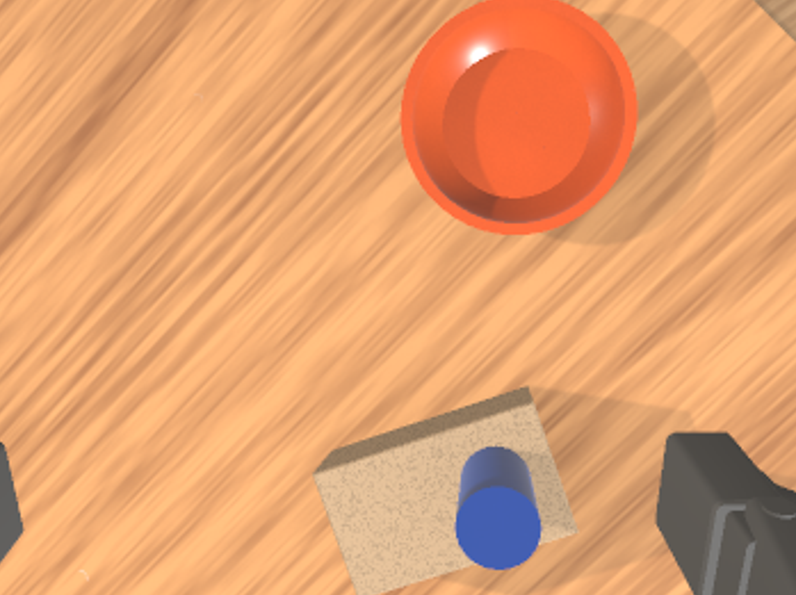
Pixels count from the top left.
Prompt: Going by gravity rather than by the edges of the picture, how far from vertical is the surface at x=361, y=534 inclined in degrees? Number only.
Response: 90

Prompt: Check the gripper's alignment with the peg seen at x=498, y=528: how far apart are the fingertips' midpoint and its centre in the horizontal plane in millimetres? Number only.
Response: 33

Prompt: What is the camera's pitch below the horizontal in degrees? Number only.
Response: 83

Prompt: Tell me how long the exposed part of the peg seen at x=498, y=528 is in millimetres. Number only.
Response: 37

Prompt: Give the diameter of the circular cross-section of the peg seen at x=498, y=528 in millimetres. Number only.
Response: 18

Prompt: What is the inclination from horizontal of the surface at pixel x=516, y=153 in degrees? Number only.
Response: 0

